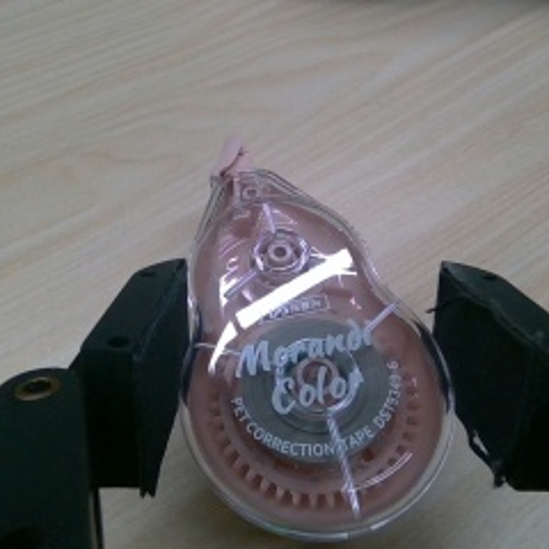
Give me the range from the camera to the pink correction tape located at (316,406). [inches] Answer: I'd estimate 3.1 in.
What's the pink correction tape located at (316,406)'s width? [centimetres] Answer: About 4.2 cm.
